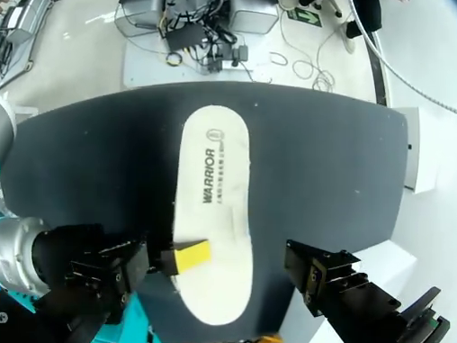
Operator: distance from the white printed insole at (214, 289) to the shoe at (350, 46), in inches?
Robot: approx 69.2 in
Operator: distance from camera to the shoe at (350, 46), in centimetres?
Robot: Around 93.8 cm.
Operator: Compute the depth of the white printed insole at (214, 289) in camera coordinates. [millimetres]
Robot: 180 mm, roughly.
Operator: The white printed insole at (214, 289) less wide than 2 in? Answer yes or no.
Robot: no
